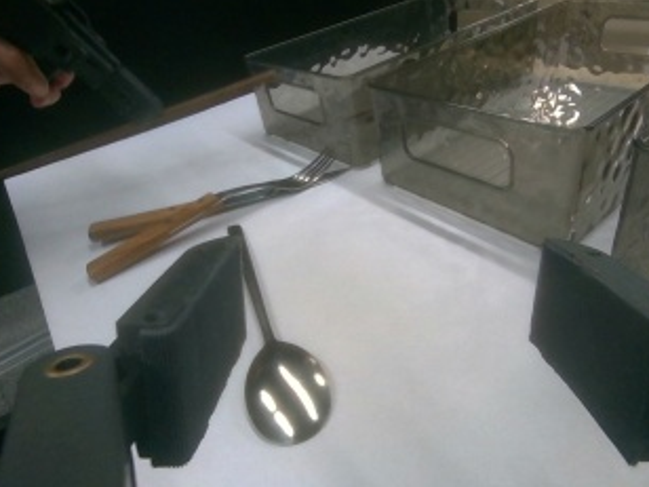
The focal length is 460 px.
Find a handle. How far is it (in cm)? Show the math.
Position in the image: (148, 241)
Opposite edges: (91, 275), (220, 199)
Span in pixels = √((220 - 91)² + (275 - 199)²) = 150 px
Real span ≈ 9.8 cm
Depth = focal length × real span / span in pixels = 460 × 9.8 / 150 = 30.1 cm
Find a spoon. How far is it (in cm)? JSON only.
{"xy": [287, 380], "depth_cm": 21.5}
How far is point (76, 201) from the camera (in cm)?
40.6
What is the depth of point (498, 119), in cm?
24.0
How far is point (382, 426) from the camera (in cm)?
19.1
